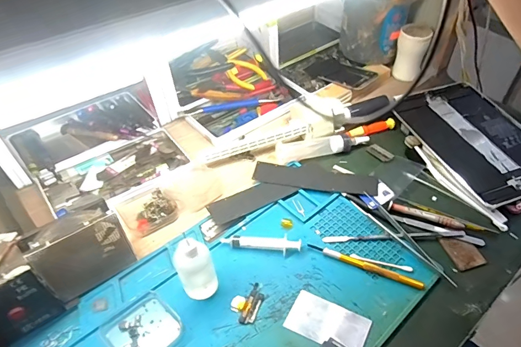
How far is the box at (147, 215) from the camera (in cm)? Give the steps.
Opposite edges: (126, 224), (173, 200)
Real size across the line of sight: about 6.5 cm
Size in pixels = sqrt((173 - 126)^2 + (224 - 200)^2) = 53 px
Focal length: about 380 px
Distance from the camera = focal length * real size / size in pixels = 380 * 6.5 / 53 = 46.6 cm
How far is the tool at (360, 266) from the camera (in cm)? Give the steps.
Opposite edges: (308, 245), (425, 286)
Real size across the line of sight: about 14.1 cm
Size in pixels = sqrt((425 - 308)^2 + (286 - 245)^2) = 124 px
Distance from the camera = focal length * real size / size in pixels = 380 * 14.1 / 124 = 43.2 cm
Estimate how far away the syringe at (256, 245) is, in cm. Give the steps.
Opposite edges: (222, 238), (301, 248)
Real size across the line of sight: about 9.3 cm
Size in pixels = sqrt((301 - 222)^2 + (248 - 238)^2) = 80 px
Distance from the camera = focal length * real size / size in pixels = 380 * 9.3 / 80 = 44.2 cm
